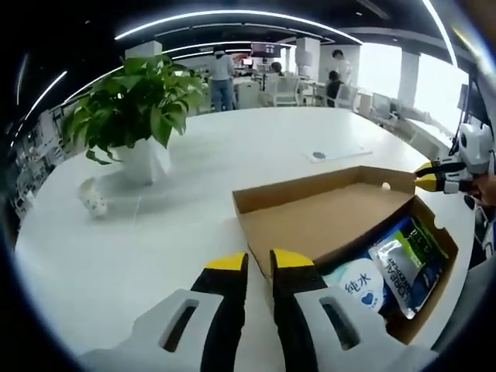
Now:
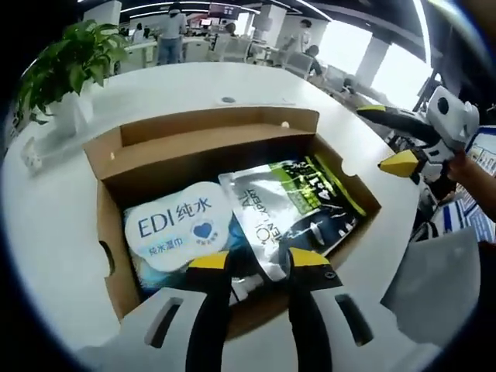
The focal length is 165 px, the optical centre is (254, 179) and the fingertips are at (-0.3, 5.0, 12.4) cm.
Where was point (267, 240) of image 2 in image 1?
[404, 294]
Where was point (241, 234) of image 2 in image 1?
[388, 293]
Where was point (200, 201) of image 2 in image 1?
[361, 277]
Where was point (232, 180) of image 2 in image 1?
[378, 254]
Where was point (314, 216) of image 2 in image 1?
[424, 268]
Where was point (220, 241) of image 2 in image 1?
[379, 303]
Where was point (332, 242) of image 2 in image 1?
[432, 284]
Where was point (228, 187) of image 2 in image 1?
[377, 261]
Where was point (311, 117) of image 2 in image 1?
[409, 179]
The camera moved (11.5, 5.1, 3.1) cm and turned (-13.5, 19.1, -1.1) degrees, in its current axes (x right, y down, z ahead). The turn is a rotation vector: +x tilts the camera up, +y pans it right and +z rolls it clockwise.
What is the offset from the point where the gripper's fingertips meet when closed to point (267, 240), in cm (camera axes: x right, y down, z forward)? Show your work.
Same point in image 1: (404, 294)
Lens distortion: too large to triangulate
Depth by eye ≈ 13.5 cm
Right of the camera ≈ 1.1 cm
Down from the camera ≈ 5.3 cm
Offset = (right, down, depth) - fingertips = (1.1, 5.3, 13.5) - (-0.3, 5.0, 12.4) = (1.4, 0.3, 1.1) cm
If I closed now, would that point be between the fingertips? maybe
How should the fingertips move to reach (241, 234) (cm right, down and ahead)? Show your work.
Same point in image 1: (388, 293)
Lens distortion: too large to triangulate
Depth by eye ≈ 14.7 cm
Right of the camera ≈ -1.3 cm
Down from the camera ≈ 5.1 cm
Offset = (right, down, depth) - fingertips = (-1.3, 5.1, 14.7) - (-0.3, 5.0, 12.4) = (-1.0, 0.1, 2.3) cm
If I closed now, would that point be between the fingertips? no
